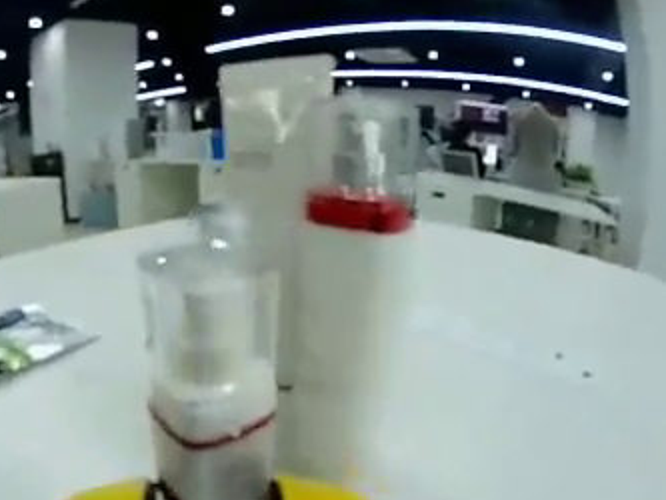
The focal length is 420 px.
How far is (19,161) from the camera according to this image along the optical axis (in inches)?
171.67

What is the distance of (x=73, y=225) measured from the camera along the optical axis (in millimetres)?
4049

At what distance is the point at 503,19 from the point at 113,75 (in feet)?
15.27

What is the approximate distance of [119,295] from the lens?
388 millimetres

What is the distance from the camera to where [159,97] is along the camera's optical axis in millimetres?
5398

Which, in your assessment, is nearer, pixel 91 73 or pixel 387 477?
pixel 387 477

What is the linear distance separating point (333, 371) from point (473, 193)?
2.18 meters

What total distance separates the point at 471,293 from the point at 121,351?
0.39m

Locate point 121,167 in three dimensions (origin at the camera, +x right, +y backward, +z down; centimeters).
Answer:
(-194.1, -354.3, -83.2)

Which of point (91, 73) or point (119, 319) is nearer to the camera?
point (119, 319)

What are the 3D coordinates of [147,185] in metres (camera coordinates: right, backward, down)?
(-1.646, -3.506, -0.622)

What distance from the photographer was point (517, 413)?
25.4 cm

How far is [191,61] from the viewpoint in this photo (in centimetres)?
545.5

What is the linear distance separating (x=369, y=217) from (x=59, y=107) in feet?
16.39

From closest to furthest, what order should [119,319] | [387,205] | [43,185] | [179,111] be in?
[387,205], [119,319], [43,185], [179,111]

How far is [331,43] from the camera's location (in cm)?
579.3

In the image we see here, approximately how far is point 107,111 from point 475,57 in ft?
17.35

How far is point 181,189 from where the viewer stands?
380.8 centimetres

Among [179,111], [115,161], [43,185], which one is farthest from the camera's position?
[179,111]

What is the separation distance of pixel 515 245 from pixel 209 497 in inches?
32.81

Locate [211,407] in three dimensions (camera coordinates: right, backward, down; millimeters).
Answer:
(-26, -84, 34)

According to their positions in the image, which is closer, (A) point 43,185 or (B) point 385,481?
(B) point 385,481

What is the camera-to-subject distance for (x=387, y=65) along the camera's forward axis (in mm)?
6200
